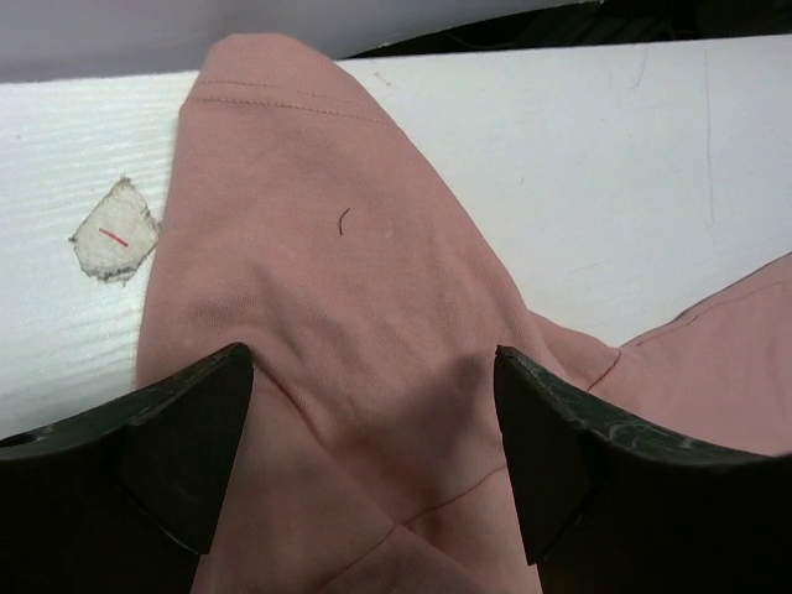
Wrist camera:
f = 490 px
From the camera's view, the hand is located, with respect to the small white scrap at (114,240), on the right.
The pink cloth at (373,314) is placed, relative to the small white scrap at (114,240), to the right in this shot.
